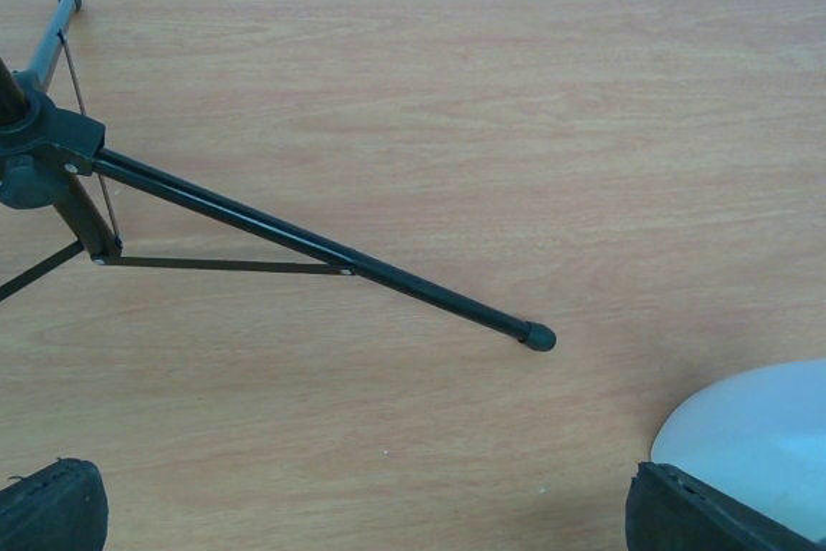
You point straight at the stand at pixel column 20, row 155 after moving 14.9 cm left and 2.2 cm up.
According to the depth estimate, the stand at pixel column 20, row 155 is 23.8 cm from the camera.
